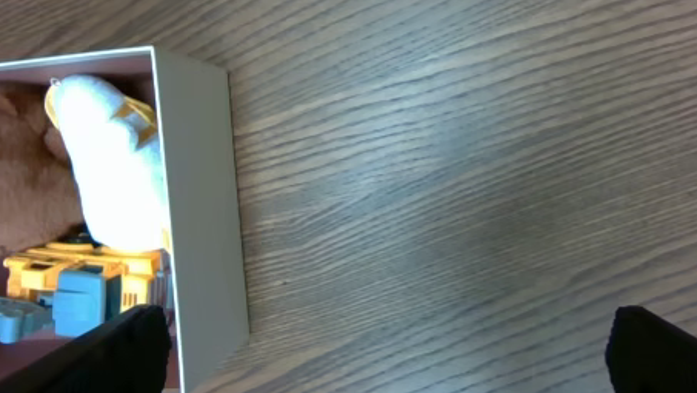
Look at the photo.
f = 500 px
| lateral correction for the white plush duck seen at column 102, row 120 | Left. |
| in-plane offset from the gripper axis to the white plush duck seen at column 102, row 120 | 16.9cm left; 3.6cm down. |
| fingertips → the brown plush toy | 30.4cm. |
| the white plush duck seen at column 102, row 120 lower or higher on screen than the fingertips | Higher. |
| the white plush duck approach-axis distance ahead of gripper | 20.7cm. |
